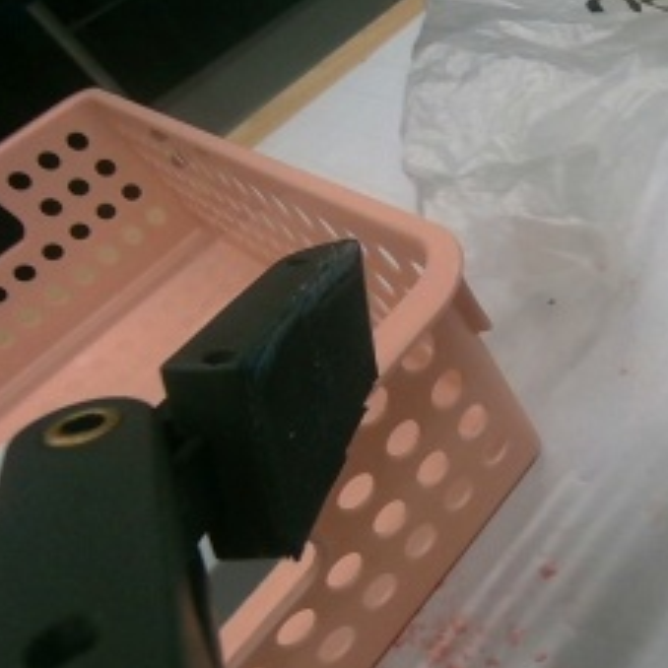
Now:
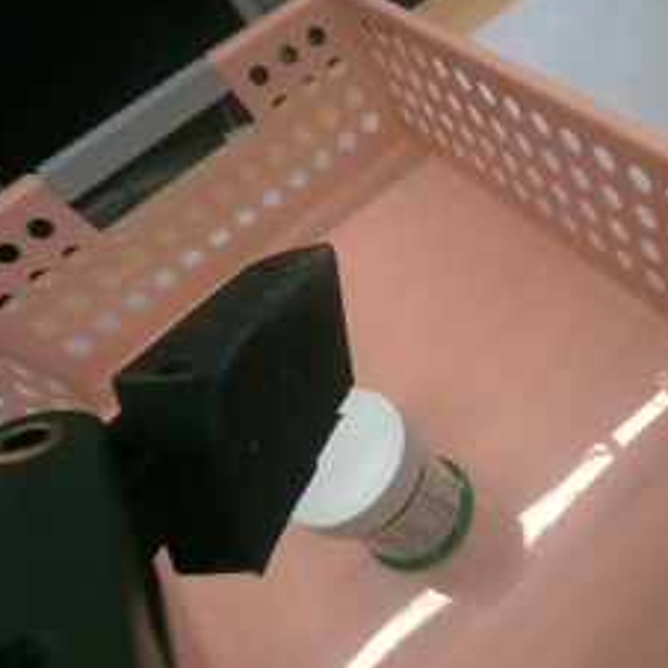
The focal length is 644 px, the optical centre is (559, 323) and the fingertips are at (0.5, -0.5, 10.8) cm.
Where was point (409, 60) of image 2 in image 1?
[175, 160]
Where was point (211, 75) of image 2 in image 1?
out of view
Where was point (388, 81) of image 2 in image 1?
[163, 178]
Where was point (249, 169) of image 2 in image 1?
[25, 271]
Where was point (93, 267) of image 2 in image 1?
out of view
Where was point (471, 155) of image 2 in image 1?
[247, 241]
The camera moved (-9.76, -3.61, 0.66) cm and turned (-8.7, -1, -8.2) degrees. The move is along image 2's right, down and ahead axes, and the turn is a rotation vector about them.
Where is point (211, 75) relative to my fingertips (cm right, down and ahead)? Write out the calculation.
Match in image 1: out of view, so can't triangulate
Estimated depth ~ 26.2 cm
Right of the camera ~ -14.3 cm
Down from the camera ~ -10.2 cm
From the fingertips = (right, down, depth) - fingertips = (-14.3, -10.2, 26.2) - (0.5, -0.5, 10.8) = (-14.8, -9.7, 15.4) cm
Would the fingertips close on that exact spot? no
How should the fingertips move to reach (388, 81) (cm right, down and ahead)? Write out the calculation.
Match in image 1: (163, 178)
Lens distortion: small
Without the rotation = (163, 178) rotated by (8.7, 1, 8.2) degrees = (190, 15)
Shift in x = 190 - 388 = -198 px
Pixels from centre = 190 - 559 = -369 px
Depth = (focal length * move right - pixels from centre * move ahead) / shift = (644 * (-9.76) - (-369) * 0.66) / (-198) = (-6285.44 - (-243.54)) / (-198) = -6041.9 / (-198) = 30.5 cm
Right of the camera = (x - centre x) * depth / focal length = (388 - 559) * 30.5 / 644 = -8.1 cm
Down from the camera = (y - centre y) * depth / focal length = (81 - 323) * 30.5 / 644 = -11.5 cm
From the fingertips = (right, down, depth) - fingertips = (-8.1, -11.5, 30.5) - (0.5, -0.5, 10.8) = (-8.6, -11.0, 19.7) cm
Would the fingertips close on that exact spot? no
